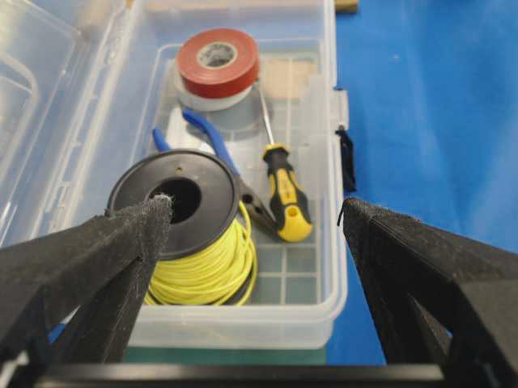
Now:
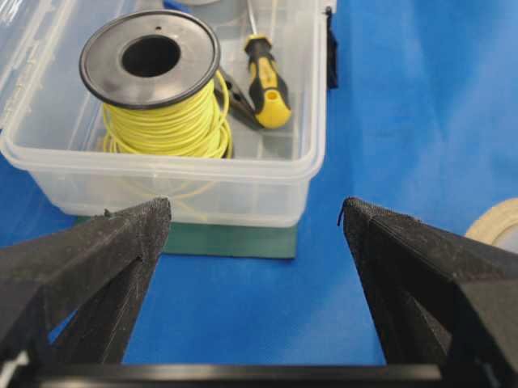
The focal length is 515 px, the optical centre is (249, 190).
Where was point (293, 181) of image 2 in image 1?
[317, 323]
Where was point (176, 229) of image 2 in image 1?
[208, 354]
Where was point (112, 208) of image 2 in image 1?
[145, 340]
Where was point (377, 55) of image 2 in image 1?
[393, 152]
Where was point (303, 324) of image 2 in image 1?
out of view
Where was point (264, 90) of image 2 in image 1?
[284, 206]
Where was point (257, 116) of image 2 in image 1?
[279, 232]
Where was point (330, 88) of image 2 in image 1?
[349, 192]
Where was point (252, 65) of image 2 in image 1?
[271, 177]
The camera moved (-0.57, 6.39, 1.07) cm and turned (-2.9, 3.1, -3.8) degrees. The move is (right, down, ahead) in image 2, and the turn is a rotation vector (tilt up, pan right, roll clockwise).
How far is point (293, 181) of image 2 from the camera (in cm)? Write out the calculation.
Same point in image 1: (317, 323)
Lens distortion: small
With the camera's turn undone = (317, 323) rotated by (2.9, -3.1, 3.8) degrees = (280, 298)
Disparity in y = 298 − 181 = 117 px
Pixels from centre = 298 − 190 = 108 px
Depth = (focal length × move down − pixels from centre × move ahead) / disparity = (515 × 6.39 − 108 × 1.07) / 117 = (3290.85 − 115.56) / 117 = 3175.29 / 117 = 27.1 cm
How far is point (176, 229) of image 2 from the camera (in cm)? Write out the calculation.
Same point in image 1: (208, 354)
Lens distortion: small
With the camera's turn undone = (208, 354) rotated by (2.9, -3.1, 3.8) degrees = (171, 323)
Disparity in y = 323 − 229 = 94 px
Pixels from centre = 323 − 190 = 133 px
Depth = (focal length × move down − pixels from centre × move ahead) / disparity = (515 × 6.39 − 133 × 1.07) / 94 = (3290.85 − 142.31) / 94 = 3148.54 / 94 = 33.5 cm
